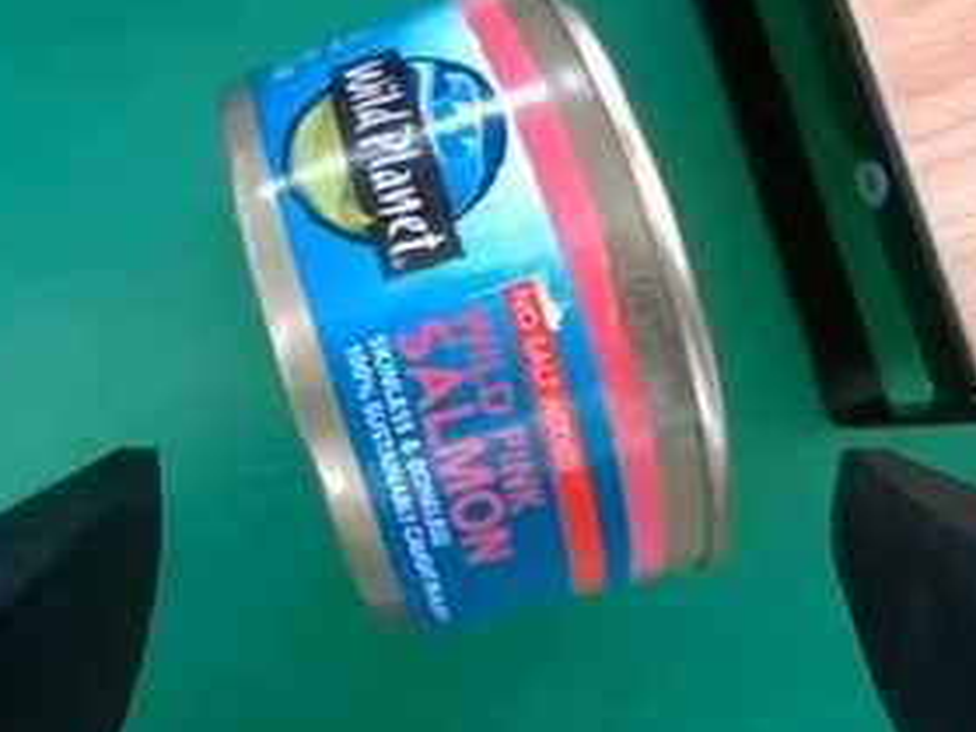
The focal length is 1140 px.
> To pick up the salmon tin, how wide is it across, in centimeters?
about 4 cm
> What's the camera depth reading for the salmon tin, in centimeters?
about 12 cm
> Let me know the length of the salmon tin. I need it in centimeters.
about 7 cm
